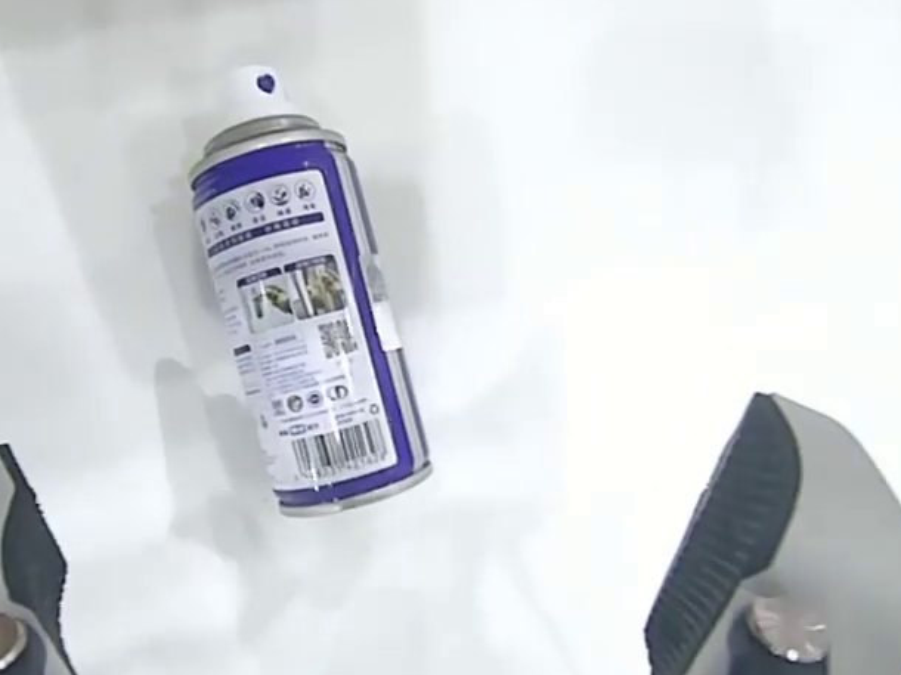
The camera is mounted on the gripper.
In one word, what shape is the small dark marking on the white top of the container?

Heart

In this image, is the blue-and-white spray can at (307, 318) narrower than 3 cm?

no

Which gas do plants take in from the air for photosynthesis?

Carbon dioxide

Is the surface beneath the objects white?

Yes, it is white.

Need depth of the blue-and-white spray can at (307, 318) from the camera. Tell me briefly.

The distance between the lens and the blue-and-white spray can at (307, 318) is 17.1 cm.

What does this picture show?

A blue, white and silver spray can lies on a white surface, with parts of two gripper fingers visible at the lower corners.

